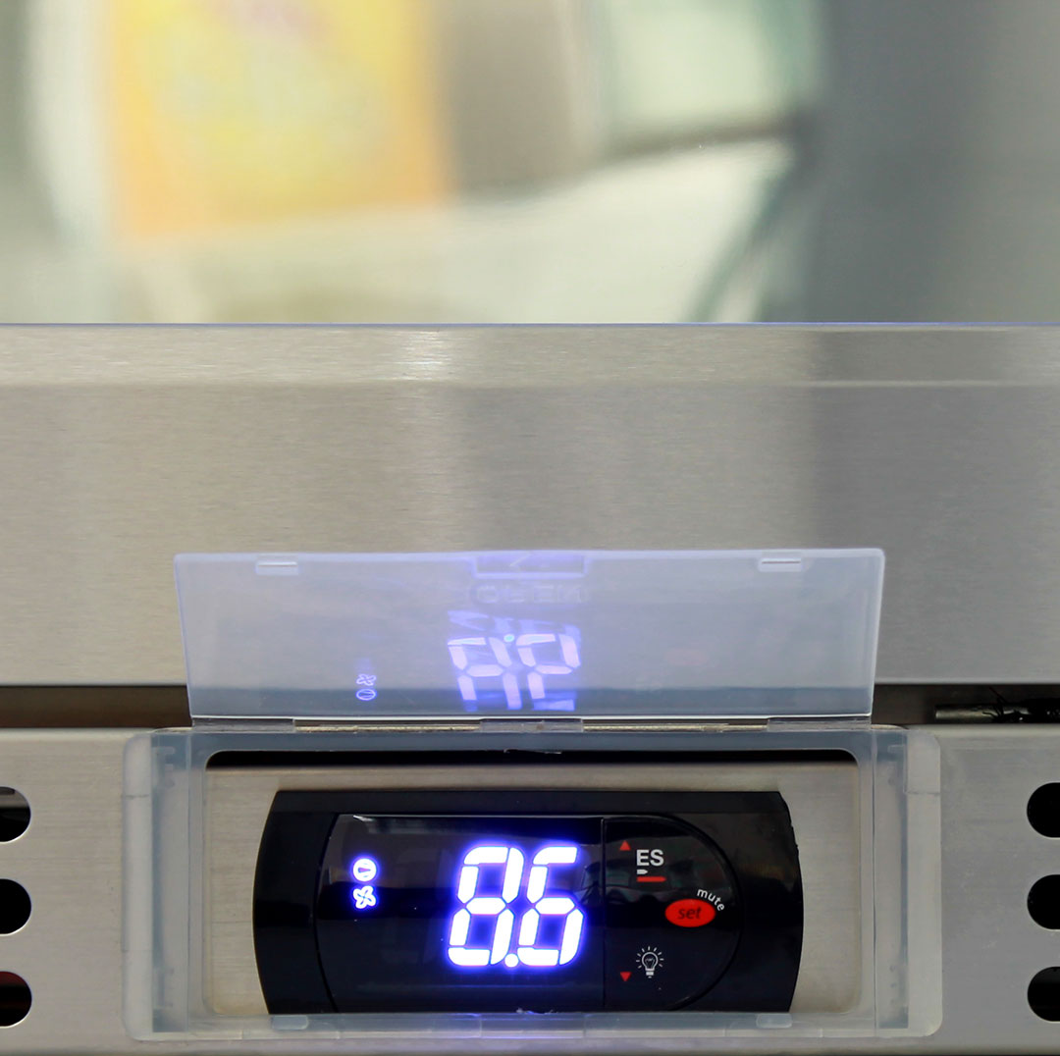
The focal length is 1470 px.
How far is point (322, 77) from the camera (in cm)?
23.0
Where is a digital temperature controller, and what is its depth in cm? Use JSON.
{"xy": [526, 901], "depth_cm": 21.5}
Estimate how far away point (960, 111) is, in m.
0.23
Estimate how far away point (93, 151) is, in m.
0.23
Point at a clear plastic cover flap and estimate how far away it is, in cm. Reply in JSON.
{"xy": [531, 634], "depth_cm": 21.2}
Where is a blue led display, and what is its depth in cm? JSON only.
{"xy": [502, 913], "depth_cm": 21.5}
